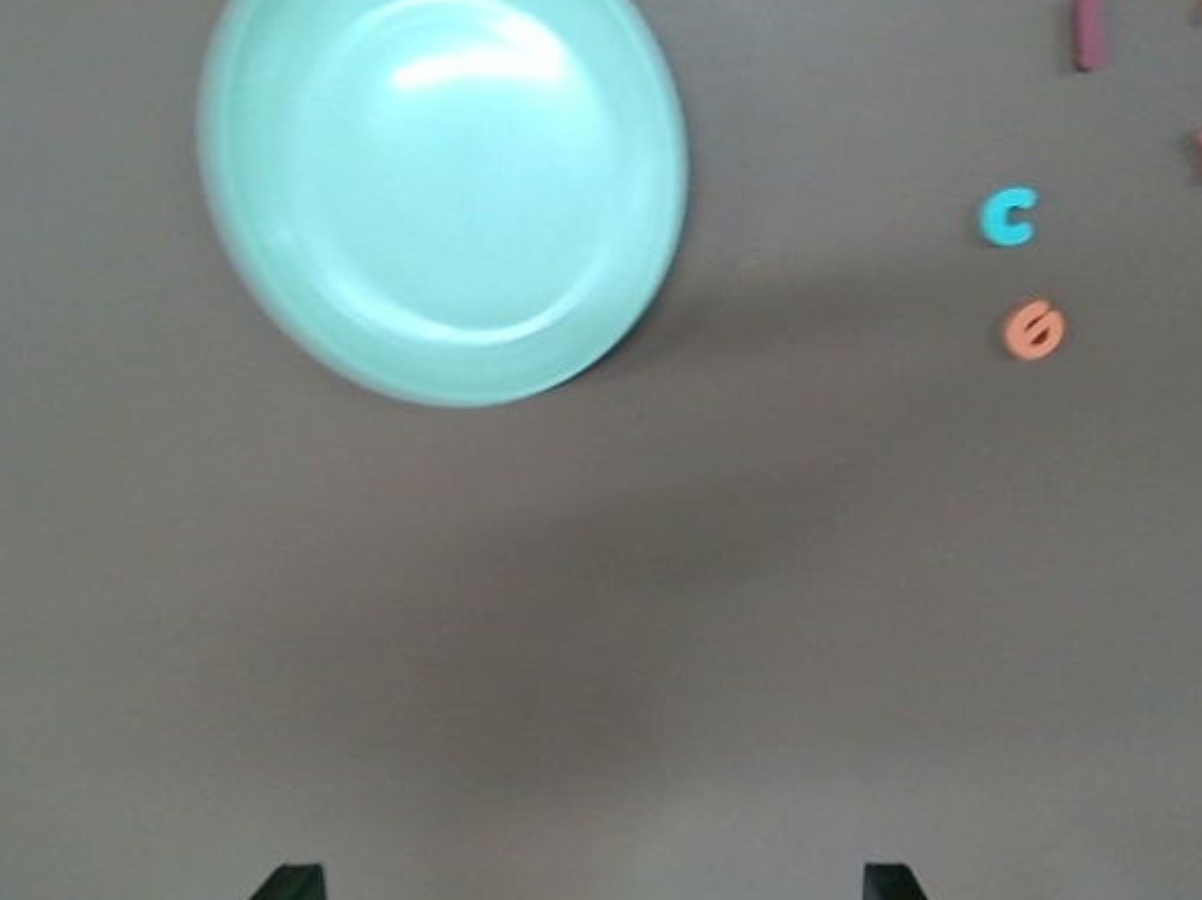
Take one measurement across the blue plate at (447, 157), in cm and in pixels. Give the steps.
Physical size: about 20.2 cm
Opposite edges: (206, 188), (686, 188)
Size in the image = 686 - 206 = 480 px
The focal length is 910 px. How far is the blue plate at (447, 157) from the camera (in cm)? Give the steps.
Depth = focal length * physical size / size in the image = 910 * 20.2 / 480 = 38.3 cm
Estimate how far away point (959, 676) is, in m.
0.509
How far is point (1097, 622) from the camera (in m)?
0.493
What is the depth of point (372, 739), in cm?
53.0
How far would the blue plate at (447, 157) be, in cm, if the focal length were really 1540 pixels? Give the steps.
Depth = focal length * physical size / size in the image = 1540 * 20.2 / 480 = 64.8 cm
